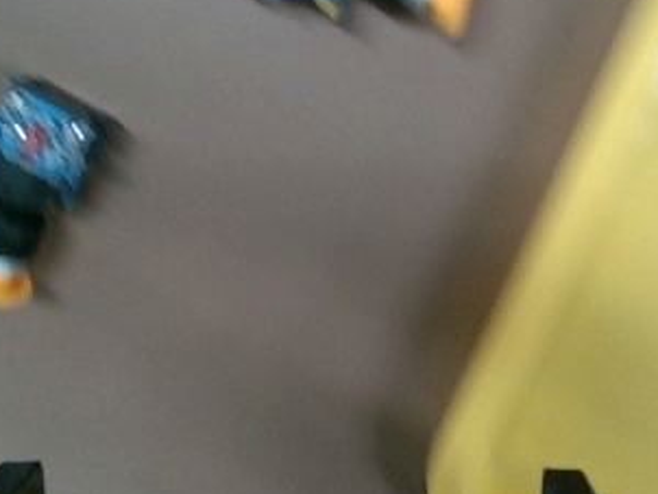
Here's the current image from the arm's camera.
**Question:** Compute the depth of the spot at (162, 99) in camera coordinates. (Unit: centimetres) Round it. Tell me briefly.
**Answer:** The spot at (162, 99) lies at roughly 30 centimetres from the camera.

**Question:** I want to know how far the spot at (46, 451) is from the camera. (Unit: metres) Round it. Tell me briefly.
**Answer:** In camera coordinates, the spot at (46, 451) has a depth of 0.34 metres.

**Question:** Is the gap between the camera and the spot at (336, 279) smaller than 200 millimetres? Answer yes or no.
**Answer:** No.

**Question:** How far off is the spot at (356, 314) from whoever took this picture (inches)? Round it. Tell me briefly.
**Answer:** Measured from the camera, the spot at (356, 314) is 13 inches away.

